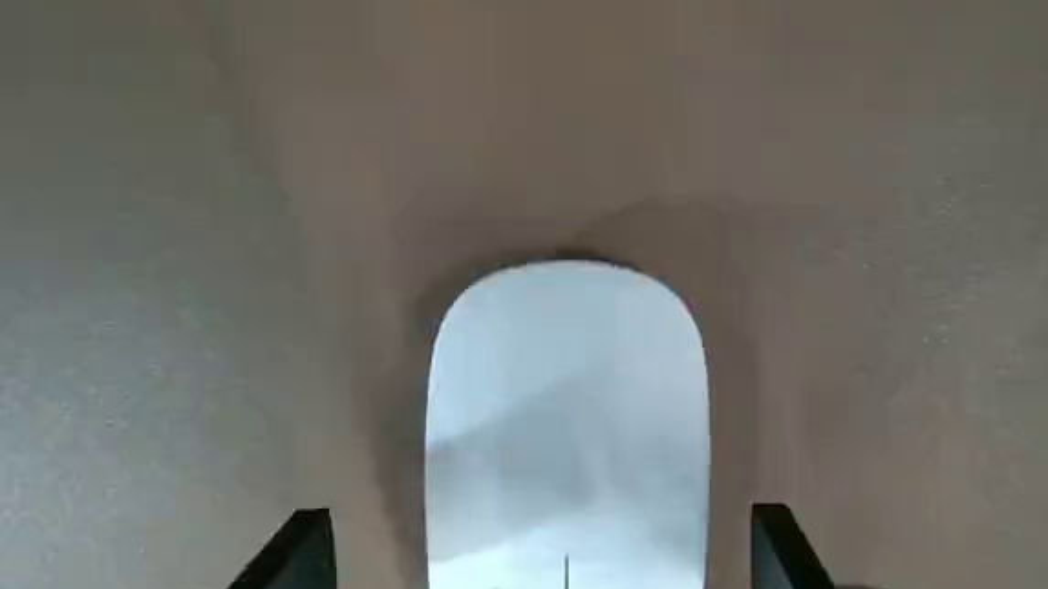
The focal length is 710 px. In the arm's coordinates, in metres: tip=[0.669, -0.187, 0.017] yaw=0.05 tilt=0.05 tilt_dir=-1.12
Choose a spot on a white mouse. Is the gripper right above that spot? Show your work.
White mouse: pixel (569, 463)
Spot straight below the gripper: (548, 511)
Offset right in the picture ≈ 0.005 m
Offset up in the picture ≈ 0.018 m
Picture right, in the arm's axes = (cos(yaw), sin(yaw)) = (cos(0.05), sin(0.05)) = (0.999, 0.050)
Picture up, in the arm's axes = (-sin(yaw), cos(yaw)) = (-0.050, 0.999)
Move = offset right × picture right + offset up × picture up = 0.005 × (0.999, 0.050) + 0.018 × (-0.050, 0.999) = (0.004, 0.018) m
Target = tip + move = (0.669, -0.187) + (0.004, 0.018) = (0.673, -0.169) m
Distance to move = √(0.004² + 0.018²) = 0.018 m
Lined up (within 0.02 m)? 0.018 < 0.02, so yes
